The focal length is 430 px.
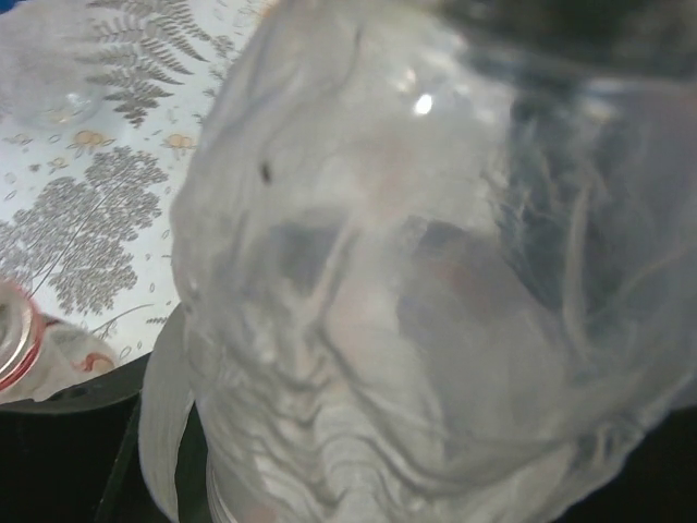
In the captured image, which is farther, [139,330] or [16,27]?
[16,27]

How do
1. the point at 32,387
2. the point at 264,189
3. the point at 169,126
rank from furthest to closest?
the point at 169,126
the point at 264,189
the point at 32,387

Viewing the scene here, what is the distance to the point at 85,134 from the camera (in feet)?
0.968

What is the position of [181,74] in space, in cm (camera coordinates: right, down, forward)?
(-12.4, -14.9, 33.0)

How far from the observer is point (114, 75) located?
314mm

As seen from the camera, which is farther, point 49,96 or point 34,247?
point 49,96

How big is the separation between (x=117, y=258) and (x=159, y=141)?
9.3 cm

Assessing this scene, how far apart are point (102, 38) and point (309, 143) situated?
20.3 centimetres

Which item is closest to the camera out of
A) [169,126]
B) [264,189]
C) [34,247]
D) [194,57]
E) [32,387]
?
[32,387]

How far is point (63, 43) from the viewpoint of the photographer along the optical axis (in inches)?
12.25

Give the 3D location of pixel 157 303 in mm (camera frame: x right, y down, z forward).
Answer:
(-118, 25, 275)

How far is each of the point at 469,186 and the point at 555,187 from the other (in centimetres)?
5.1

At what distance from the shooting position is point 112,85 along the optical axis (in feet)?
1.022

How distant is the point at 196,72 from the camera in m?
0.334

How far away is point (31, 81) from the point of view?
29.6cm

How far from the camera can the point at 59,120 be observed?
0.961ft

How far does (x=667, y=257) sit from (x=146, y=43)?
38.2 cm

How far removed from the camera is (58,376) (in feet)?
0.536

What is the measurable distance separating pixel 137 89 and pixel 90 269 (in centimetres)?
14.2

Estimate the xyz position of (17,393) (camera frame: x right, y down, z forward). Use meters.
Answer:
(-0.108, 0.043, 0.142)

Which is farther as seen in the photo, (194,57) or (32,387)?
(194,57)

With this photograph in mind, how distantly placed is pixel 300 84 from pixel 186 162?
102mm

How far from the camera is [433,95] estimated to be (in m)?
0.276
